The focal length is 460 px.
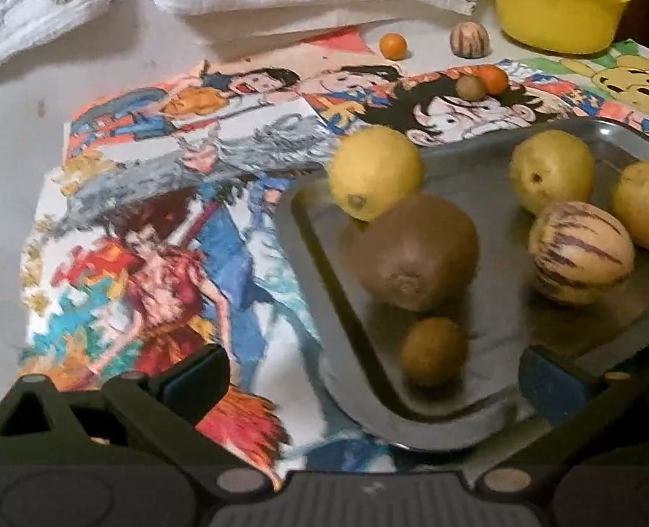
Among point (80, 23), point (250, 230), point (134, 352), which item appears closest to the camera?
point (134, 352)

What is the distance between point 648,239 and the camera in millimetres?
203

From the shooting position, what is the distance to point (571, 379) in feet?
0.339

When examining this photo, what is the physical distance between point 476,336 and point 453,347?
0.034 meters

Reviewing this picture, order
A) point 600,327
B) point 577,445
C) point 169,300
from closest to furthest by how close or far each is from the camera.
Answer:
point 577,445 < point 600,327 < point 169,300

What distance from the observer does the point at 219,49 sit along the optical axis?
0.495 meters

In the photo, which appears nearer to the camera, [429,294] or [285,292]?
[429,294]

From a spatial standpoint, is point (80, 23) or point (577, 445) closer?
point (577, 445)

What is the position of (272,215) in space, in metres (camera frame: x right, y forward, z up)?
(-0.031, 0.272, 0.029)

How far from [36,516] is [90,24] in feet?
1.746

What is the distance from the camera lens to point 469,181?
11.64 inches

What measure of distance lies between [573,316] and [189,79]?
18.81 inches

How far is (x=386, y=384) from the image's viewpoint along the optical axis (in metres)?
0.190

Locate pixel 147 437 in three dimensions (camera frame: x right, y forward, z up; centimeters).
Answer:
(-3.1, 7.1, -3.0)

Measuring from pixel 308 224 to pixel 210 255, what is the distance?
62 mm

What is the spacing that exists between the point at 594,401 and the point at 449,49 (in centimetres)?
55.2

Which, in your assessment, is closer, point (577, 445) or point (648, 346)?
point (577, 445)

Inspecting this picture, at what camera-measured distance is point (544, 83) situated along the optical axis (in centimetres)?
41.4

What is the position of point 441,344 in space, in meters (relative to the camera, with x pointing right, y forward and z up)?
(0.046, 0.176, -0.033)

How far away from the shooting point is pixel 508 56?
50.2 centimetres

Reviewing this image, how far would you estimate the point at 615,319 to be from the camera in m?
0.196

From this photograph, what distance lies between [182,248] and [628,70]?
569 millimetres

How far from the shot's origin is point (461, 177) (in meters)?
0.300
